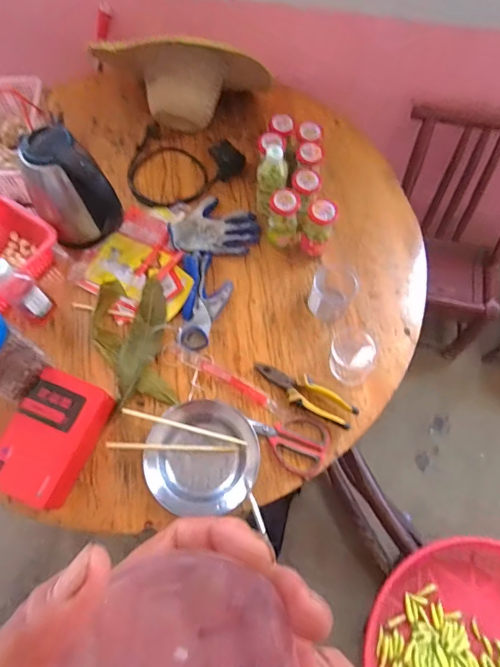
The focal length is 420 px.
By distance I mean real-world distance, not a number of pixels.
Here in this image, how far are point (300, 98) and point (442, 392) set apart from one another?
0.987 metres

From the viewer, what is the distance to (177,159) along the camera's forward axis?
3.321 feet

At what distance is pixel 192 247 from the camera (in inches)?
35.02

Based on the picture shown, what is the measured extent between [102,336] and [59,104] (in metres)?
0.687

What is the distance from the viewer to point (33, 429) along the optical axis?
0.684 m

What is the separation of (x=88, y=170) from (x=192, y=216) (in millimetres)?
237

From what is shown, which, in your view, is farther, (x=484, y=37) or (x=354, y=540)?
(x=354, y=540)

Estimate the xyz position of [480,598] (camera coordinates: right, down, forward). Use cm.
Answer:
(46.8, 53.7, 86.0)

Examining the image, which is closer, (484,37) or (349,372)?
(349,372)

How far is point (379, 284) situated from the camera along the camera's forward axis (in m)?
0.873

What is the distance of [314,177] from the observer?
0.832 metres

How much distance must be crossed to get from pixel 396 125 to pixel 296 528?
3.807 feet

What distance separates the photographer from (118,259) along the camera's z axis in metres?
0.890

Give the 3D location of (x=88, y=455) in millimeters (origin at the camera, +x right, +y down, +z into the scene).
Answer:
(-281, 212, 739)

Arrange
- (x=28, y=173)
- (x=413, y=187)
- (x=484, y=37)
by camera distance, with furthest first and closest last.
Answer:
(x=413, y=187) > (x=484, y=37) > (x=28, y=173)

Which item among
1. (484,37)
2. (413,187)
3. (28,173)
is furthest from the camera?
(413,187)

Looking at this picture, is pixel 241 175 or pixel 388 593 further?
pixel 241 175

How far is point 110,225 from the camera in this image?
858mm

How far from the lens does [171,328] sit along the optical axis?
82.9cm

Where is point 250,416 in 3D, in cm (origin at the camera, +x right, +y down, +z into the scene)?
(0.1, 15.0, 77.0)

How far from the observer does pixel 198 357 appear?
808 mm

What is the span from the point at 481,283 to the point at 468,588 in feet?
2.592

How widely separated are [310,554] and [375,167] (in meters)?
1.083
